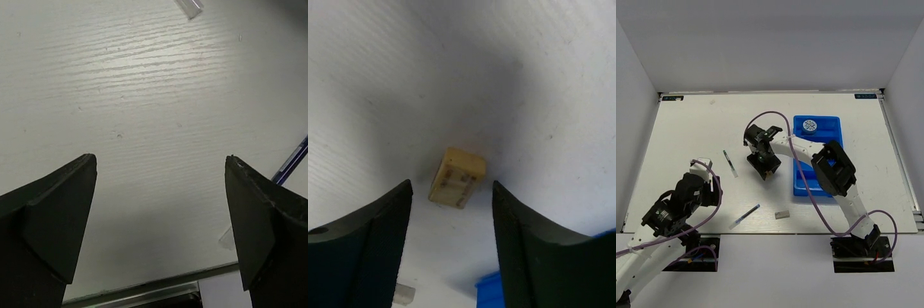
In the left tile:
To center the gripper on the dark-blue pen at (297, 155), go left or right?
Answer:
right
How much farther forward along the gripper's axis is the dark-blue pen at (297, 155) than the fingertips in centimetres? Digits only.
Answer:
7.4
